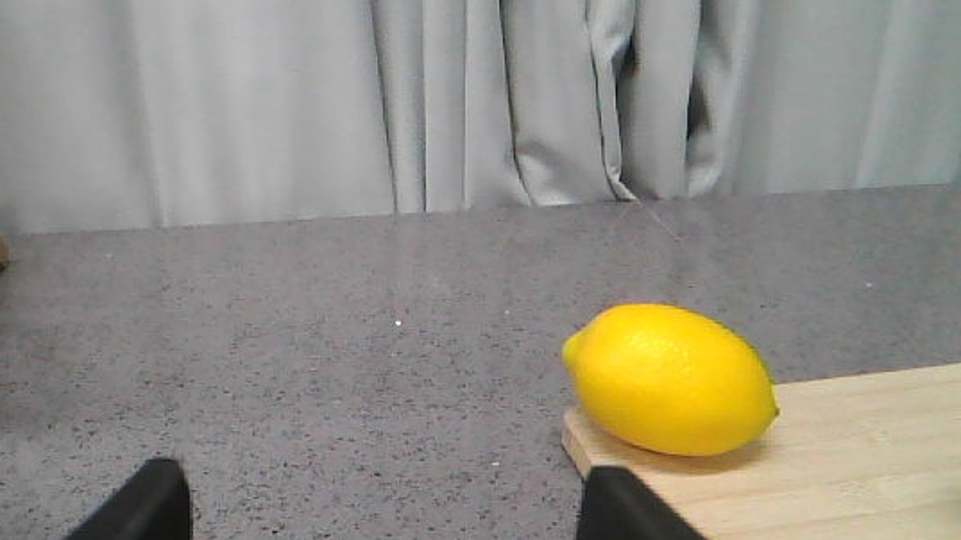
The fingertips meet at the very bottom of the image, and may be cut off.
Query: Operator question: is the lemon at [668, 379] to the gripper's left in this view? Reply YES or NO.
Result: NO
Query: Would moving the gripper 6 inches in its pointing direction leave it still before the lemon at [668, 379]? Reply YES or NO.
Result: YES
